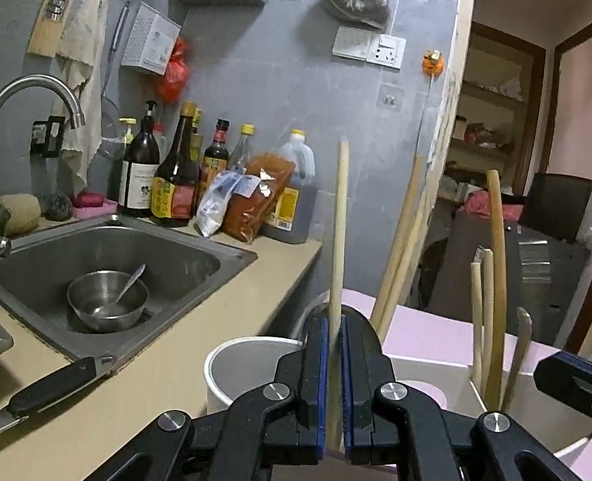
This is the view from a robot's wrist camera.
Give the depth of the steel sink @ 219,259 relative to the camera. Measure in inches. 23.0 in.
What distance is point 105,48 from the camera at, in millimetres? 573 mm.
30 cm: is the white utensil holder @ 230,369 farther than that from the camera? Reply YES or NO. NO.
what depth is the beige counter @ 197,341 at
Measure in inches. 13.0 in.
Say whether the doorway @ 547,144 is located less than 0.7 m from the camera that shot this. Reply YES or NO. NO.
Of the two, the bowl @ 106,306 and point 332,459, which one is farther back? The bowl @ 106,306.
